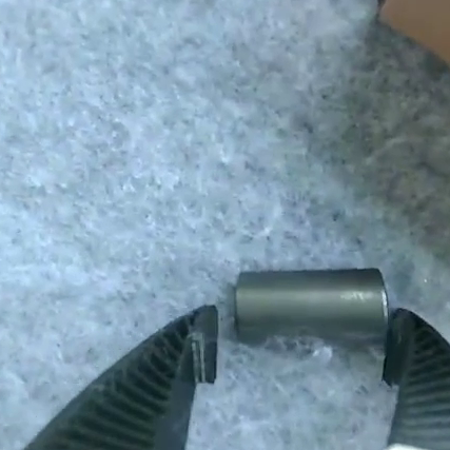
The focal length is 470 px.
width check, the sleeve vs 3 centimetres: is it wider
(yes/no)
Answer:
no
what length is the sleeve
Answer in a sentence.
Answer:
I'd guess 3.6 centimetres.
